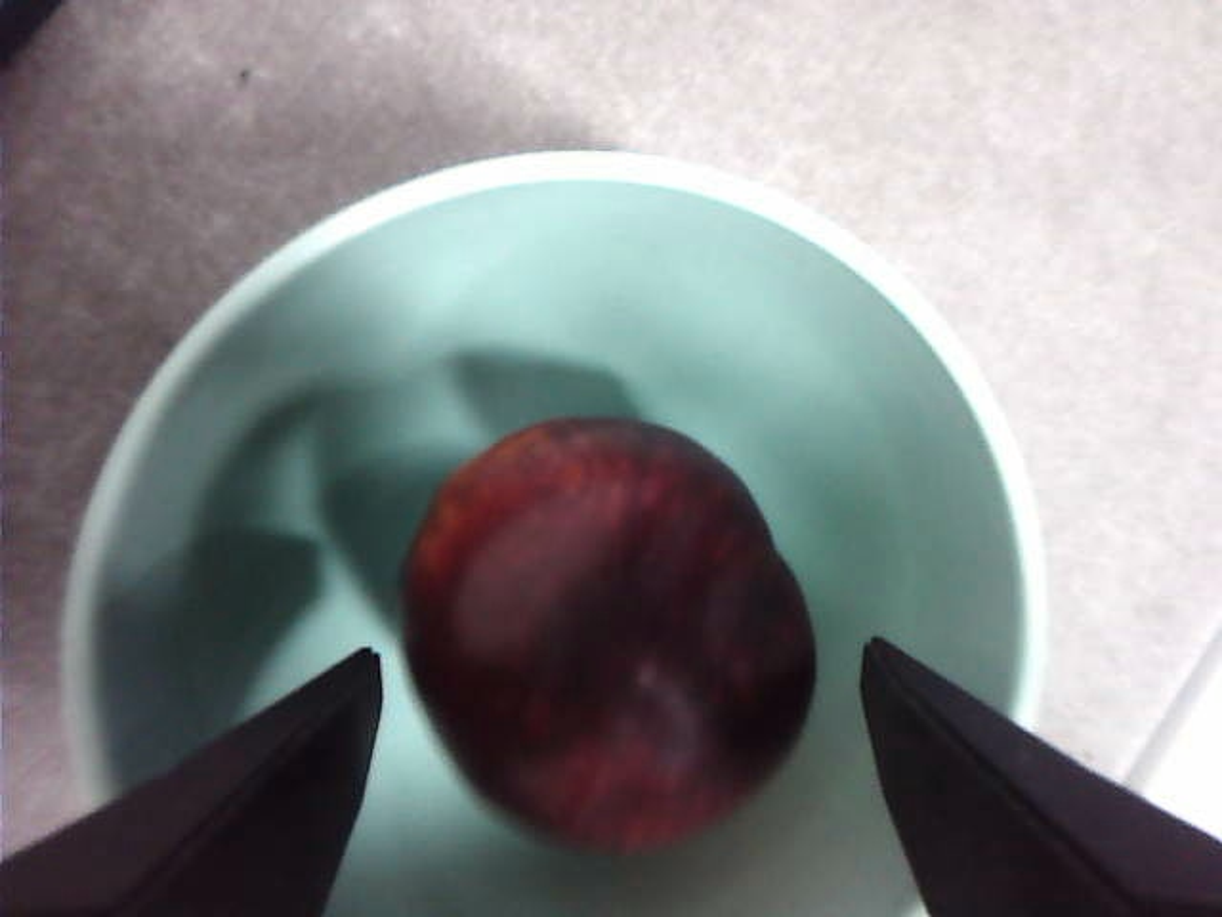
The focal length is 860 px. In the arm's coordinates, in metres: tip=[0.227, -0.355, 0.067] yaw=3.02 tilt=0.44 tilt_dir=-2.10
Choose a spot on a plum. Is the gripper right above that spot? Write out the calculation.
Plum: pixel (606, 650)
Going straight down, the gripper lands at: (632, 668)
Gap right in the picture ≈ -0.007 m
Gap up in the picture ≈ 0.006 m
Picture right, in the arm's axes = (cos(yaw), sin(yaw)) = (cos(3.02), sin(3.02)) = (-0.993, 0.121)
Picture up, in the arm's axes = (-sin(yaw), cos(yaw)) = (-0.121, -0.993)
Move = gap right × picture right + gap up × picture up = -0.007 × (-0.993, 0.121) + 0.006 × (-0.121, -0.993) = (0.006, -0.007) m
New position = tip + move = (0.227, -0.355) + (0.006, -0.007) = (0.233, -0.362) m
Length of the move = √(0.006² + (-0.007)²) = 0.009 m
Lined up (within 0.02 m)? 0.009 < 0.02, so yes
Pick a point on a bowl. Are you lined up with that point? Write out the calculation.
Bowl: pixel (575, 172)
Going straight down, the gripper lands at: (632, 668)
Gap right in the picture ≈ -0.011 m
Gap up in the picture ≈ 0.063 m
Picture right, in the arm's axes = (cos(yaw), sin(yaw)) = (cos(3.02), sin(3.02)) = (-0.993, 0.121)
Picture up, in the arm's axes = (-sin(yaw), cos(yaw)) = (-0.121, -0.993)
Move = gap right × picture right + gap up × picture up = -0.011 × (-0.993, 0.121) + 0.063 × (-0.121, -0.993) = (0.003, -0.064) m
New position = tip + move = (0.227, -0.355) + (0.003, -0.064) = (0.230, -0.419) m
Length of the move = √(0.003² + (-0.064)²) = 0.064 m
Lined up (within 0.02 m)? 0.064 ≥ 0.02, so no
